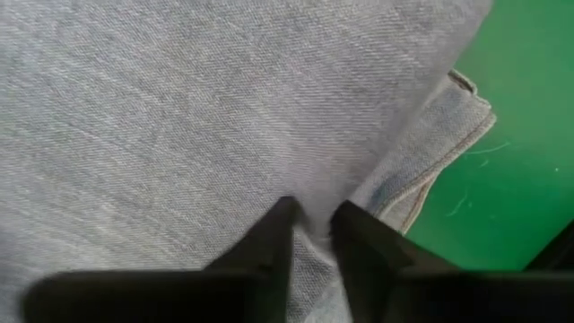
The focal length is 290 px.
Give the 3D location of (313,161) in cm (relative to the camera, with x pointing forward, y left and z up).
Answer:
(11.1, -1.0, 0.0)

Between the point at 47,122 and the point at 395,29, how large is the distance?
136 millimetres

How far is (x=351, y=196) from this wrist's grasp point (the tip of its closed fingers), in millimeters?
16

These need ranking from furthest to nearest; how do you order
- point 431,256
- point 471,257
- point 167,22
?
point 471,257, point 167,22, point 431,256

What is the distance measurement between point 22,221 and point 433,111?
0.18m

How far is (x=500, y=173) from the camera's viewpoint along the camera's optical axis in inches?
5.28

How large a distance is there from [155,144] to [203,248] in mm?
48

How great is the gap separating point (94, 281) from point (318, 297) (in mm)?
97

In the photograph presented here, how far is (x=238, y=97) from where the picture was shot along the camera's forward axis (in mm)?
109

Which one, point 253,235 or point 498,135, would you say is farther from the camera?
point 498,135

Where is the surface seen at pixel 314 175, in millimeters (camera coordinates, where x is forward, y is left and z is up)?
(112, -11, -5)

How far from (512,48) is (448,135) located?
0.05 m

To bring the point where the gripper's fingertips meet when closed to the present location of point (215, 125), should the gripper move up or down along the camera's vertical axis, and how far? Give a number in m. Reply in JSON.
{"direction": "up", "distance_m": 0.033}

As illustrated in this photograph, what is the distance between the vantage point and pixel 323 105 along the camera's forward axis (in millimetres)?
108

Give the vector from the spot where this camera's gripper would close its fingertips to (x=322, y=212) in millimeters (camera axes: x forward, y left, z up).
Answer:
(3, -3, -1)

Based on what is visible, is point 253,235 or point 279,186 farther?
point 279,186

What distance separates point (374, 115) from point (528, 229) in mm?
102

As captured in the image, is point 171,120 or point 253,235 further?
point 171,120

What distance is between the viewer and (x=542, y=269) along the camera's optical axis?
5.54 inches

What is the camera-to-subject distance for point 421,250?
0.217 feet

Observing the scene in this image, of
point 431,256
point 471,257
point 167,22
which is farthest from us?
point 471,257

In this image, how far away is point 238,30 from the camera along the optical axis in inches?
4.05

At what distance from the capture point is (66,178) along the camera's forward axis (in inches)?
4.75

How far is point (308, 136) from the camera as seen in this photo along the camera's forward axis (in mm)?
110

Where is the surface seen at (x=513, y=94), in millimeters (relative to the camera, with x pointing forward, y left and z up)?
(125, -99, 29)

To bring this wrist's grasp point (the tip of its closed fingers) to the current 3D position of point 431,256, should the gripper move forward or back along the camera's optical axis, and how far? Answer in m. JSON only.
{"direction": "back", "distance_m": 0.045}

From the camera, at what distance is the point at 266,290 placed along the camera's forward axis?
44mm
